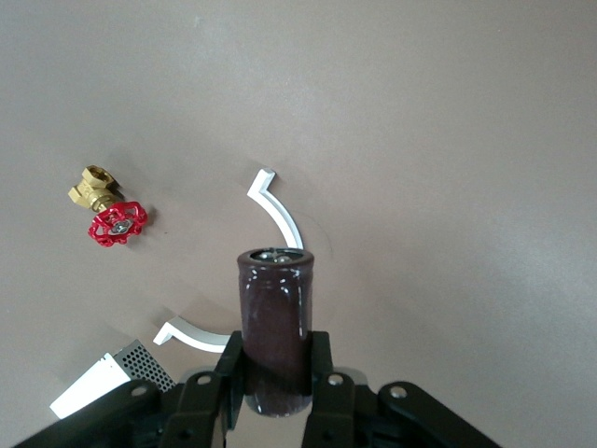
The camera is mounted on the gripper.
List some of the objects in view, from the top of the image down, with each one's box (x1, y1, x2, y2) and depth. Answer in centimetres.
white curved plastic part: [247, 168, 304, 249]; 30.6 cm
brass valve red handle: [89, 202, 147, 247]; 31.9 cm
white curved plastic part: [153, 316, 229, 353]; 34.6 cm

